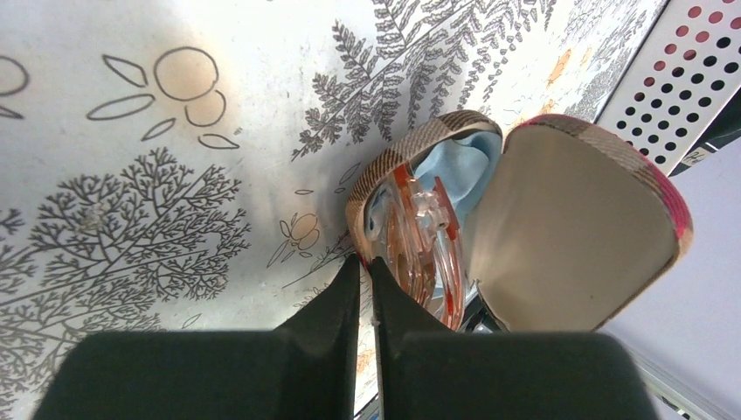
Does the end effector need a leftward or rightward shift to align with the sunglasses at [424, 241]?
right
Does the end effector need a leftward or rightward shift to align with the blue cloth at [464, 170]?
right
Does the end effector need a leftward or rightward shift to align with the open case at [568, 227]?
right
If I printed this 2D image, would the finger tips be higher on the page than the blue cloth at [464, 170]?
no
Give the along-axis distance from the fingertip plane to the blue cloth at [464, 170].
2.1 centimeters
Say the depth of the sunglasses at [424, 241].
13.1 centimeters
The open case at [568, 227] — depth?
13.7 centimeters
